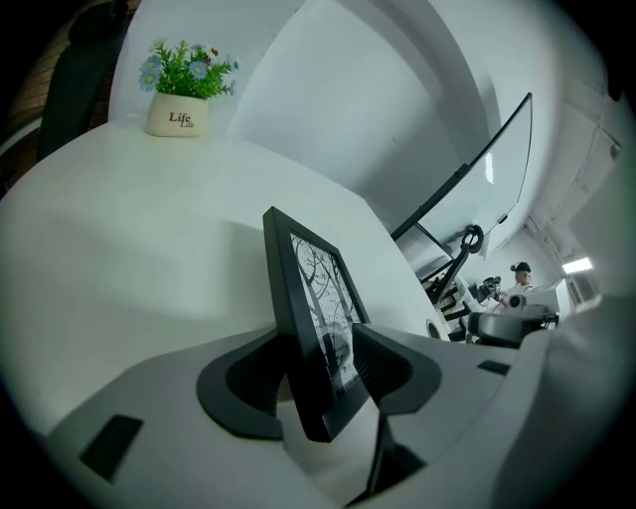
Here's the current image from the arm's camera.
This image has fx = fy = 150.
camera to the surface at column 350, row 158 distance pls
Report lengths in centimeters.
58.7 cm
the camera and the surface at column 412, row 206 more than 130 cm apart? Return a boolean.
False
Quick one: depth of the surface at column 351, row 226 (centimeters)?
31.4 cm
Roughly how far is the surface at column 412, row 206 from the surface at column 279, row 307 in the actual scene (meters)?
1.088 m
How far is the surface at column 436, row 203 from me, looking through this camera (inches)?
19.7 in
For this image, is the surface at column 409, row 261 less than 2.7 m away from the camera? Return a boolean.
True
